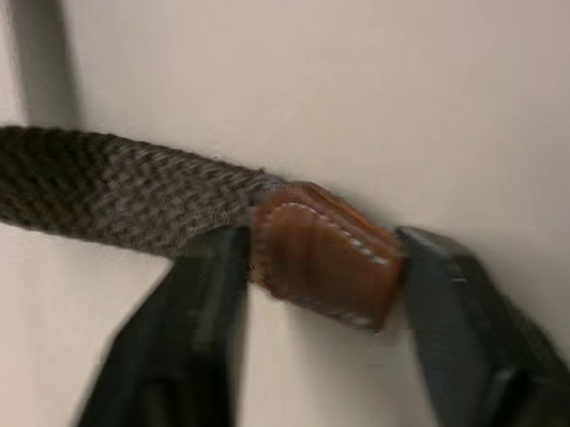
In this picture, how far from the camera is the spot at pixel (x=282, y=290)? 10.3 centimeters
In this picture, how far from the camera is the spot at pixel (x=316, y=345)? 11.2 centimeters
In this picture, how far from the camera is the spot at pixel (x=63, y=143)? 12.0 centimeters
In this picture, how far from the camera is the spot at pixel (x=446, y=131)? 9.5 centimeters
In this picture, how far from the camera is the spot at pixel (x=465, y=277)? 7.0 centimeters
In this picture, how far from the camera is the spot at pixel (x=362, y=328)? 9.8 centimeters
